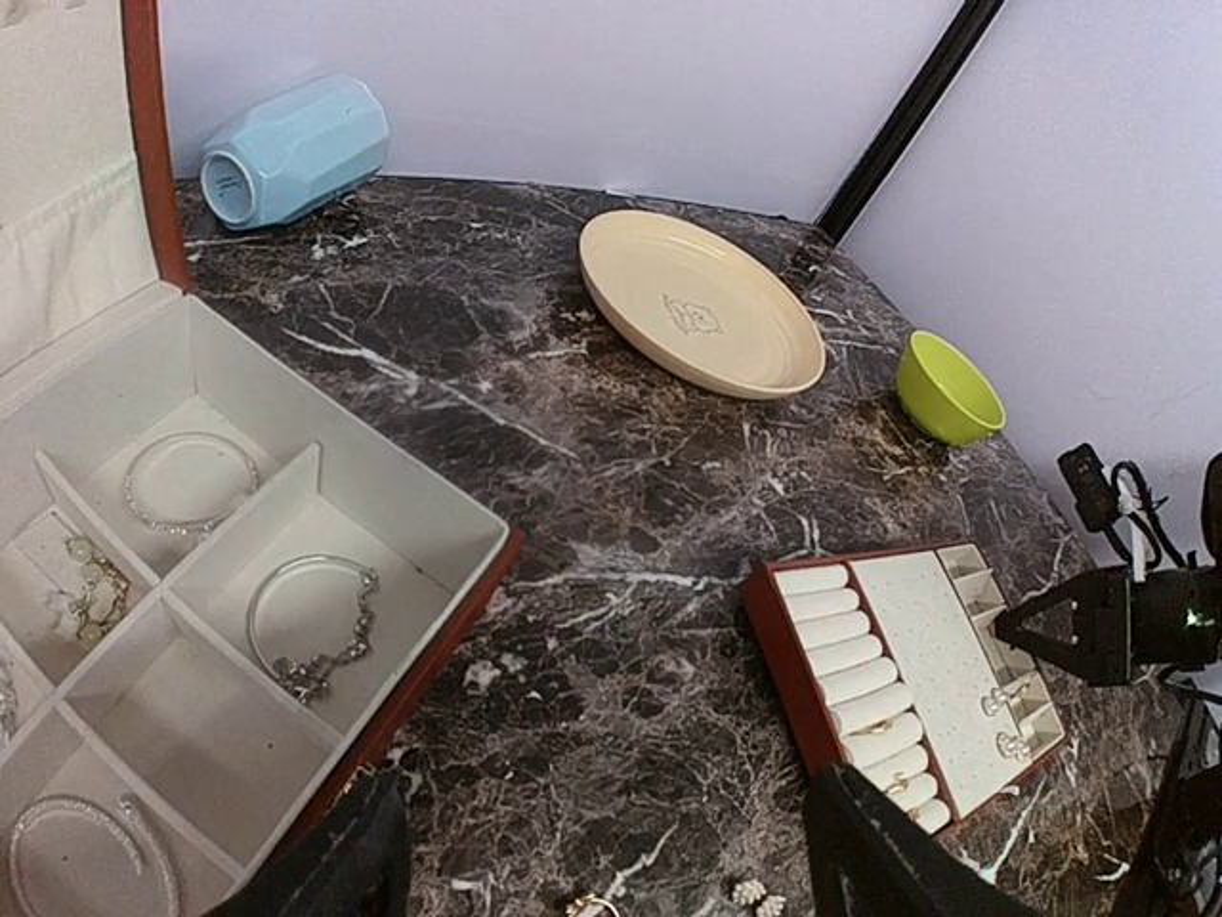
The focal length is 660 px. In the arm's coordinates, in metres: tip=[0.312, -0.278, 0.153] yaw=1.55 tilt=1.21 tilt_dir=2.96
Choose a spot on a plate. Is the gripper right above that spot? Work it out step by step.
Plate: at (676, 287)
Spot straight below the gripper: (444, 883)
Error right in the picture: about 0.117 m
Error up in the picture: about 0.406 m
Picture right, in the arm's axes = (cos(yaw), sin(yaw)) = (cos(1.55), sin(1.55)) = (0.021, 1.000)
Picture up, in the arm's axes = (-sin(yaw), cos(yaw)) = (-1.000, 0.021)
Move = error right * picture right + error up * picture up = 0.117 * (0.021, 1.000) + 0.406 * (-1.000, 0.021) = (-0.404, 0.126) m
Goal = tip + move = (0.312, -0.278) + (-0.404, 0.126) = (-0.092, -0.152) m
Distance to move = sqrt((-0.404)^2 + 0.126^2) = 0.423 m
Lined up (within 0.02 m)? 0.423 >= 0.02, so no
